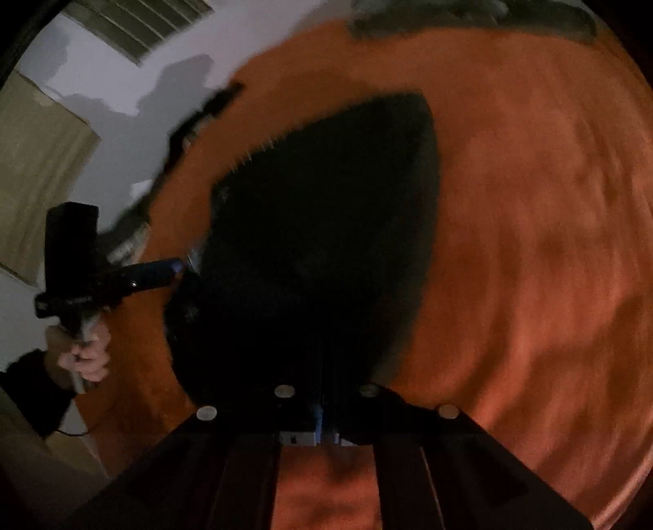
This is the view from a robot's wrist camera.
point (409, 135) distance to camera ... 7.8 in
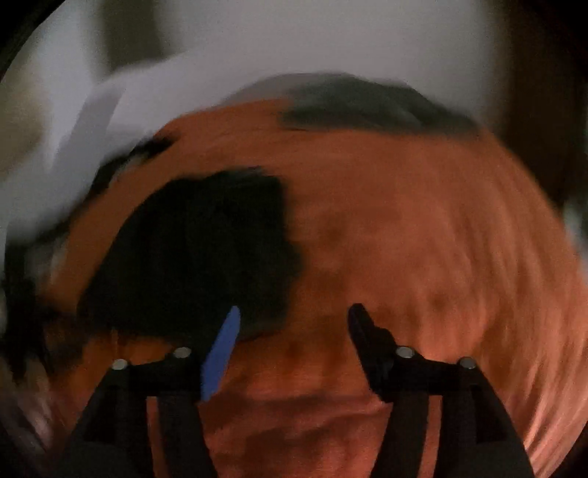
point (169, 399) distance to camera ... 2.1 in
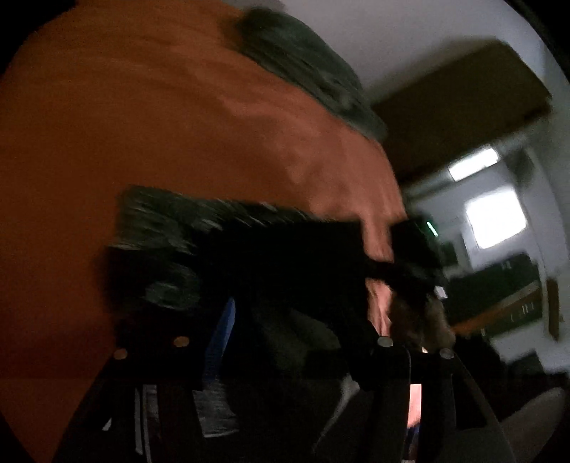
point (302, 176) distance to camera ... 13.2 in
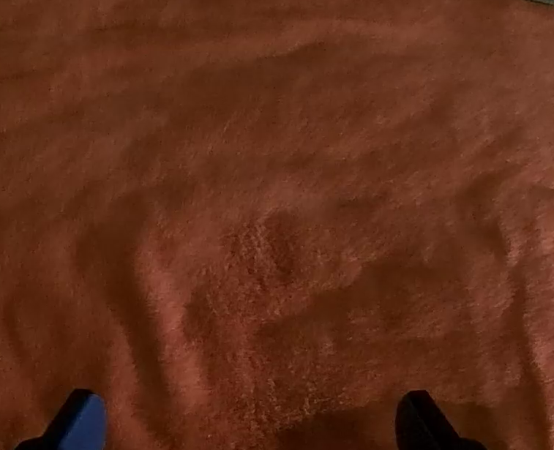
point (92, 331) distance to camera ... 9.3 in
